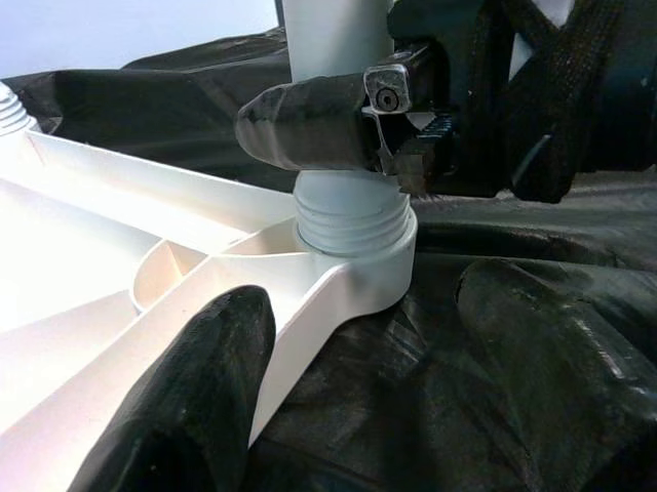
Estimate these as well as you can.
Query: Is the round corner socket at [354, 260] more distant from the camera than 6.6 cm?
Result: yep
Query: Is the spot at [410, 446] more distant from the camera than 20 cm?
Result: nope
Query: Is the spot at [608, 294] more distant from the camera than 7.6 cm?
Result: yep
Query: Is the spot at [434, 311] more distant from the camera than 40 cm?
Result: nope
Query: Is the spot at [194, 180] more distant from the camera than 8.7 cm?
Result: yep
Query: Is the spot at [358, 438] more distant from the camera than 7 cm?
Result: yep
